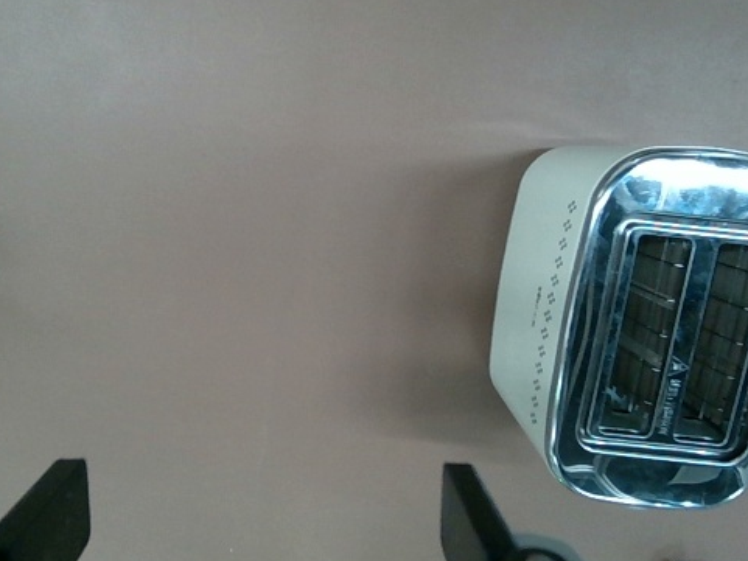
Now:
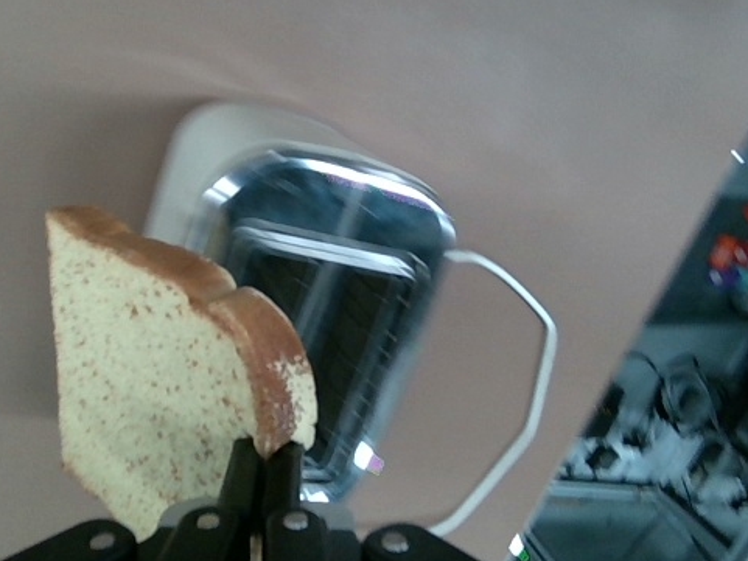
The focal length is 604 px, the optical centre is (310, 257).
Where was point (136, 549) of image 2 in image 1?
on the gripper
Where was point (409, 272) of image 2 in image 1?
out of view
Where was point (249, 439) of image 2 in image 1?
moved
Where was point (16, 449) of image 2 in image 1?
[403, 469]
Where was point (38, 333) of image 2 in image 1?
[417, 363]
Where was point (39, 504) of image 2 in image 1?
[423, 523]
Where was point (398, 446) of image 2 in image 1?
out of view
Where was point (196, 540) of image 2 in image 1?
on the gripper
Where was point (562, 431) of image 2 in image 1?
out of view
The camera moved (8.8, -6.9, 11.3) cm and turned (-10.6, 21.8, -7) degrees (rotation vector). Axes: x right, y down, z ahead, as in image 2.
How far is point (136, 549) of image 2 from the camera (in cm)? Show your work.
Match in image 1: it moves with the camera, so can't triangulate
Estimated depth: about 11.3 cm
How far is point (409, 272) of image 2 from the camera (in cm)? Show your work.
Match in image 1: out of view, so can't triangulate
Estimated depth: about 34.7 cm
